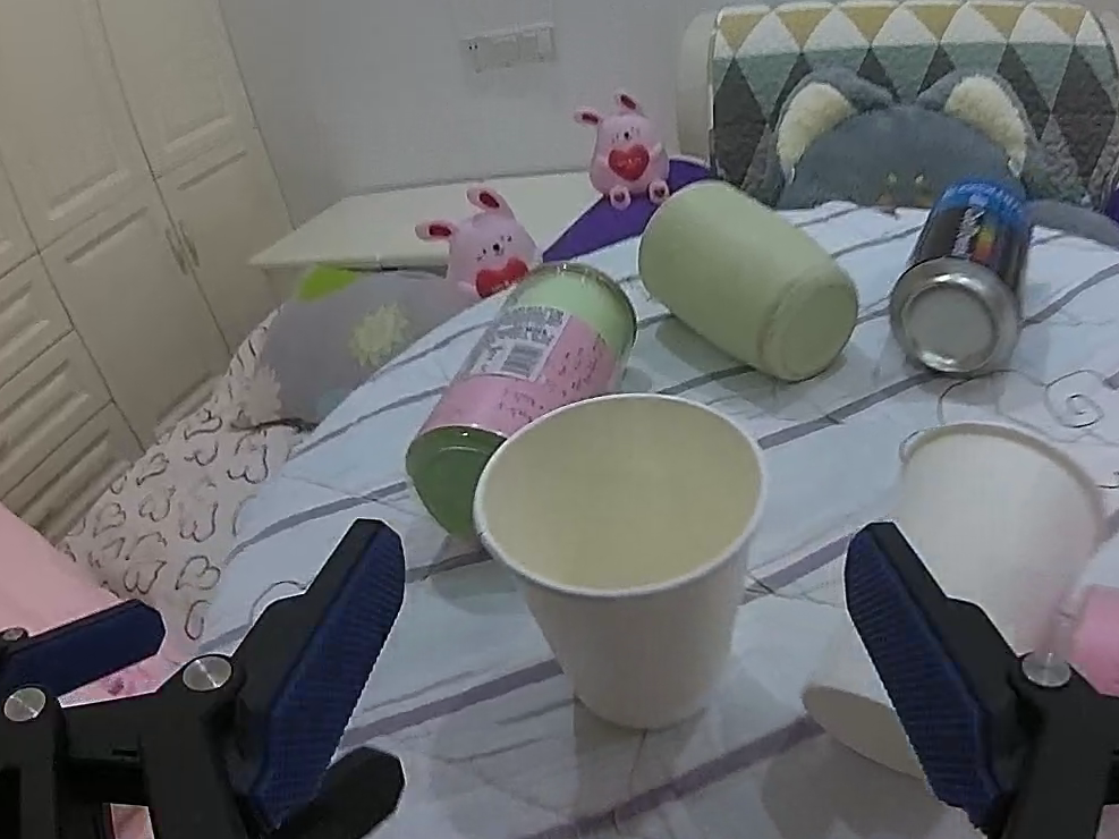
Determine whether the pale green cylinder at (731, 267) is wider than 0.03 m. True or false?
True
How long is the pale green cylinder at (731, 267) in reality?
0.120 m
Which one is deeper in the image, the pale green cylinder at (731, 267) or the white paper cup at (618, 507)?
The pale green cylinder
